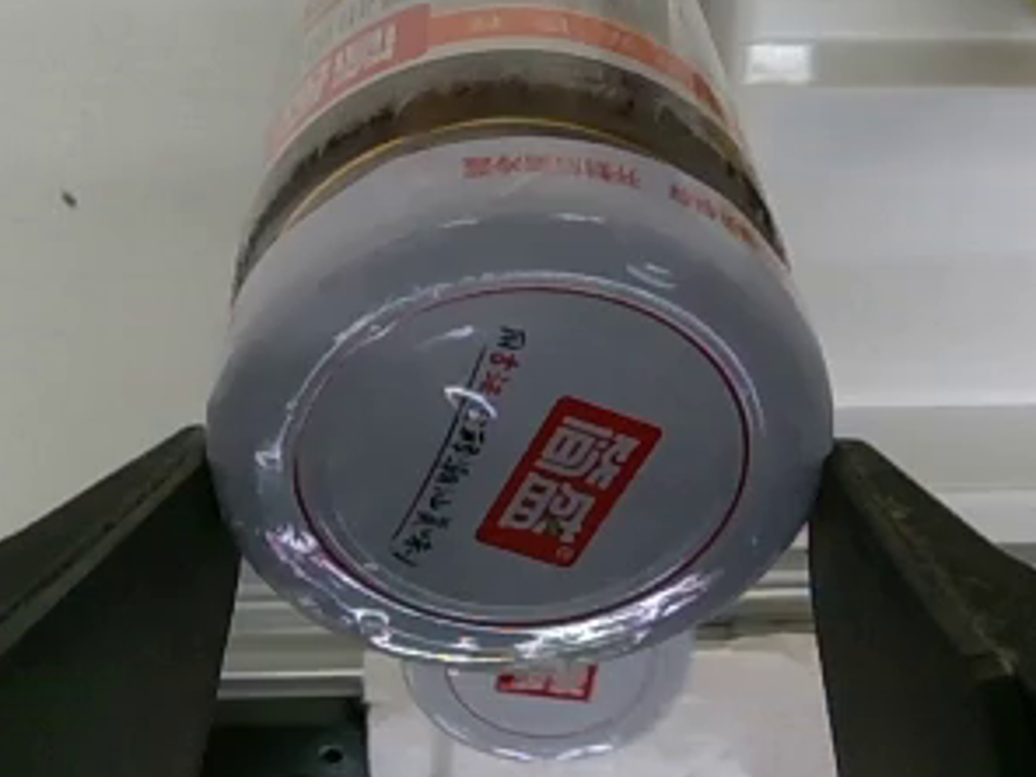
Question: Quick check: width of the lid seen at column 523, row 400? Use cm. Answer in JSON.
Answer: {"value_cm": 6.0}

